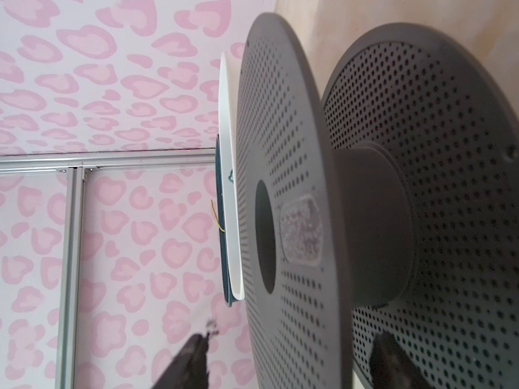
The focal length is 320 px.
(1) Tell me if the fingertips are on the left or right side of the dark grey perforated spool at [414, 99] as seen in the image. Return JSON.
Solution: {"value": "left"}
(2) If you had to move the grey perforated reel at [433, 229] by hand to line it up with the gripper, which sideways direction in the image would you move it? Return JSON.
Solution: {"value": "left"}
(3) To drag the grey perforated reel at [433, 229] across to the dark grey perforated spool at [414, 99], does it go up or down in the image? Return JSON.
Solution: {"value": "up"}
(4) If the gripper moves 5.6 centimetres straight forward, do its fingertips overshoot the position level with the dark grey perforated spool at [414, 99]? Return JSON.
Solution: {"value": false}
